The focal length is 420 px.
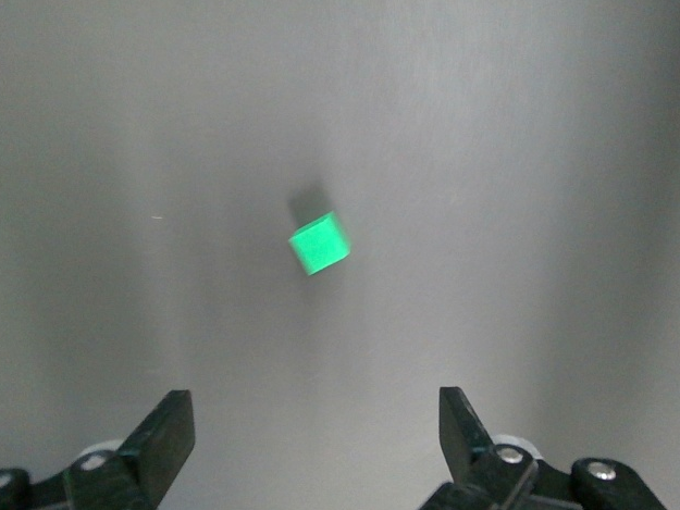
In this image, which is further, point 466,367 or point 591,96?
point 466,367

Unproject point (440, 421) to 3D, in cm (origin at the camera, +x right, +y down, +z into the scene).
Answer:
(3.6, 6.0, 15.1)

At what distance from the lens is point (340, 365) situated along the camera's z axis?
1.358 ft

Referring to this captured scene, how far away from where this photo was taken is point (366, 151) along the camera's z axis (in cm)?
36.3

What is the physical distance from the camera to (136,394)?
43.3cm

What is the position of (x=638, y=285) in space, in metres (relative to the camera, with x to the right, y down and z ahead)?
(0.272, 0.028, 0.379)

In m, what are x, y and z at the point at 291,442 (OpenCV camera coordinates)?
(-0.051, 0.196, 0.439)

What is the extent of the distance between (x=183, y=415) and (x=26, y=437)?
0.442 metres

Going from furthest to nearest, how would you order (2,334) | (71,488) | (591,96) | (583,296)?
(2,334) → (583,296) → (591,96) → (71,488)

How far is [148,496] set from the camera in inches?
4.76

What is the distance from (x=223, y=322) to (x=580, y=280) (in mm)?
336

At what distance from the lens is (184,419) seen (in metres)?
0.145

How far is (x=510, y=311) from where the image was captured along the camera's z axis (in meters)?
0.392

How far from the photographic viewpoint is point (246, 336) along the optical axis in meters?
0.410

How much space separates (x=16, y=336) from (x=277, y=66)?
0.369 metres

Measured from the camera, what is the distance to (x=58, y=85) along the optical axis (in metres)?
0.358

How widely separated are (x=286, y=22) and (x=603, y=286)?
0.360m

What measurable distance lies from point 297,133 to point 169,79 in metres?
0.116

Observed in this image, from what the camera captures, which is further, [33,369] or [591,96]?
[33,369]

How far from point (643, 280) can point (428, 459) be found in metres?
0.272

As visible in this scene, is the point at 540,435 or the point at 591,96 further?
the point at 540,435

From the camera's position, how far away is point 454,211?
1.218 ft

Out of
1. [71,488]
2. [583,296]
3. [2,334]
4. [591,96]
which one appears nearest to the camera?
[71,488]
